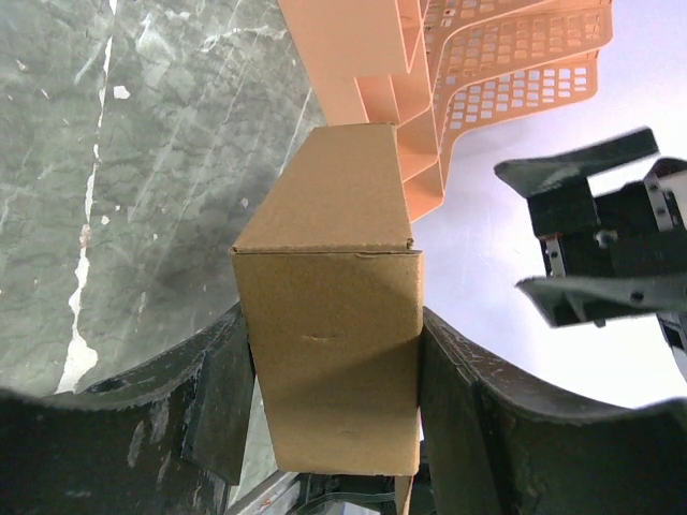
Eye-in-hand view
Point (601, 91) appears at a camera distance of 69.1 cm.
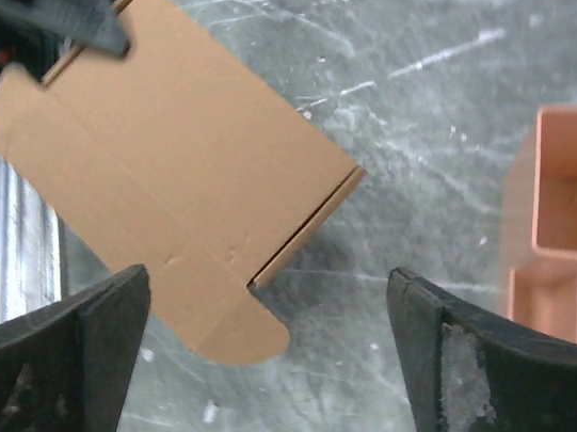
Point (277, 63) appears at a camera distance of 39.9 cm.
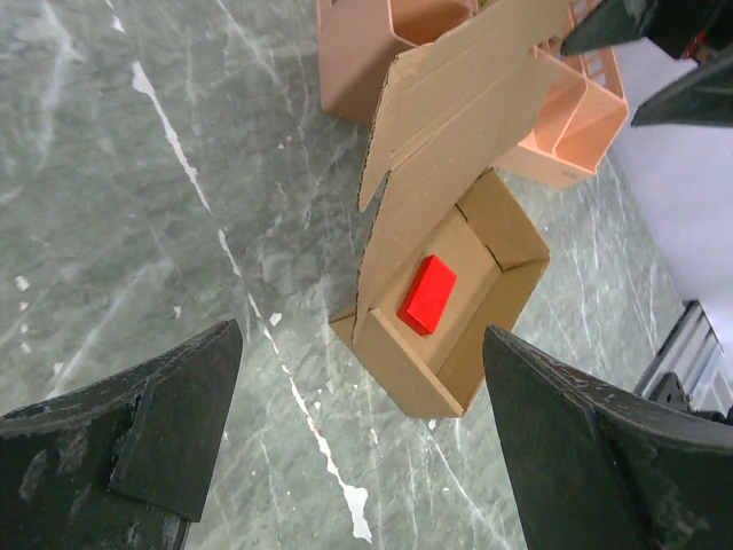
Point (102, 406) appears at a camera distance of 7.8 cm.
